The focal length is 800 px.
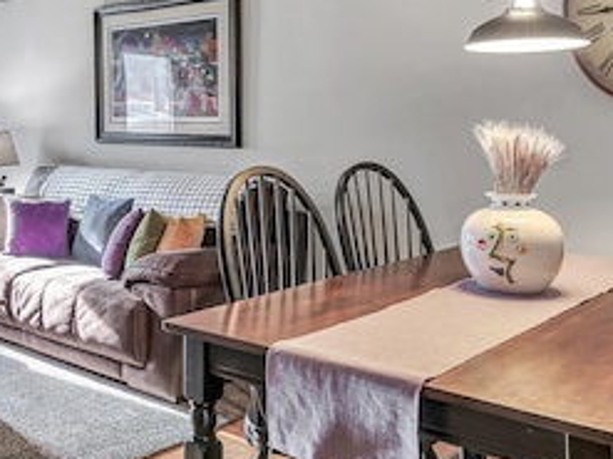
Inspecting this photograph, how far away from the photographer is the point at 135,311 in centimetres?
335

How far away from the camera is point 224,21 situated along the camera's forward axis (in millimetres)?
4222

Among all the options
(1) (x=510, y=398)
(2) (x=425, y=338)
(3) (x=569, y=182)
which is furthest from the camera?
(3) (x=569, y=182)

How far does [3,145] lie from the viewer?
17.1ft

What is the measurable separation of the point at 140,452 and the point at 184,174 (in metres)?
1.83

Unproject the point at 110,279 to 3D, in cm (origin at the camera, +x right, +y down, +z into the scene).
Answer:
(-96, 24, 384)

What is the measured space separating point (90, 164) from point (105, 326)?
1929mm

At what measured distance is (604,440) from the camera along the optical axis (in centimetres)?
120

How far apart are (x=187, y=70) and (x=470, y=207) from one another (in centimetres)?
179

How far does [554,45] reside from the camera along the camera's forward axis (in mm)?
2258

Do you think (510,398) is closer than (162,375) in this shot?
Yes

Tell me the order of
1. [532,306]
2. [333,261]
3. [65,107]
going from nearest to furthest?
1. [532,306]
2. [333,261]
3. [65,107]

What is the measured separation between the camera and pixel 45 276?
3.81m

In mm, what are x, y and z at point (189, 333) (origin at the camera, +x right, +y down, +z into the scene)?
(-247, 213, 1664)

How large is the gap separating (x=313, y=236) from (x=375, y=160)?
464mm

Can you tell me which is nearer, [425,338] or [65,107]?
[425,338]

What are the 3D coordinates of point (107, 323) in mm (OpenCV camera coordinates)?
(-861, 403, 3400)

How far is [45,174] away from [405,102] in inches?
97.5

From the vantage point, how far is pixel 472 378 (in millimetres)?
1421

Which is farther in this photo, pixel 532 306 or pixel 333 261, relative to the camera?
pixel 333 261

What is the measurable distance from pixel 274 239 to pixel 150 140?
2.49 metres

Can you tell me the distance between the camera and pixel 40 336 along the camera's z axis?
384 centimetres

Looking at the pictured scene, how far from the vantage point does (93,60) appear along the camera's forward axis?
4.97 m
